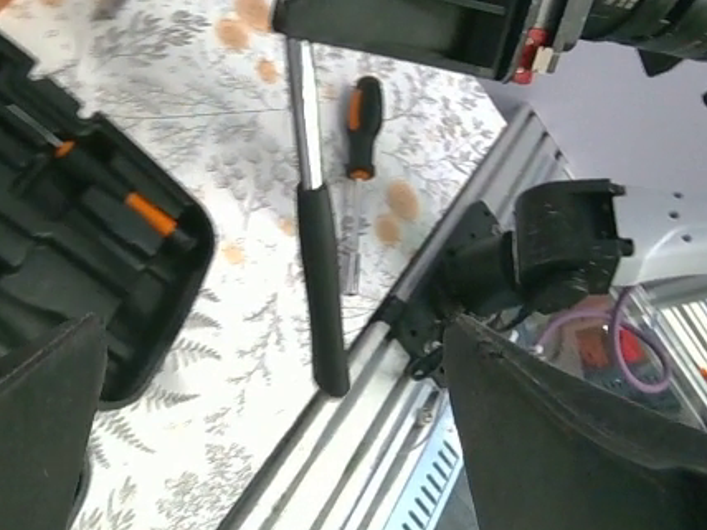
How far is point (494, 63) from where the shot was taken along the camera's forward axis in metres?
0.239

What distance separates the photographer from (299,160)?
25.4cm

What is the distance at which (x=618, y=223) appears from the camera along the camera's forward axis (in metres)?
0.465

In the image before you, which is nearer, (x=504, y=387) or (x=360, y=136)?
(x=504, y=387)

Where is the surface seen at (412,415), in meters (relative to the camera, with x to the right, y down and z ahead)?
(0.043, 0.114, 0.500)

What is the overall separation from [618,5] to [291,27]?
12.7 cm

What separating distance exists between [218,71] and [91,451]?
28.5 centimetres

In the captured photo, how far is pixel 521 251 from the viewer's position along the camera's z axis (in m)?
0.492

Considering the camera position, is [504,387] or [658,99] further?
[658,99]

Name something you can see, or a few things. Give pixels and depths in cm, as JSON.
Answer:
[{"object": "screwdriver", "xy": [364, 126], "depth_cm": 53.1}]

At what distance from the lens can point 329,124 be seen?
53.8cm

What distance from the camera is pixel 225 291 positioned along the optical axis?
1.370ft

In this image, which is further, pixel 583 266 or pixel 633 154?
pixel 633 154

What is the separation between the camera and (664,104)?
0.732 m

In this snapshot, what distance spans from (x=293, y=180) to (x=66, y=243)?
20.1 cm

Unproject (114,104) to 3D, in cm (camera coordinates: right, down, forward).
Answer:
(-15.5, -10.4, 40.2)

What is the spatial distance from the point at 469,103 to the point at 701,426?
20.38 inches

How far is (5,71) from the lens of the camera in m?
0.330
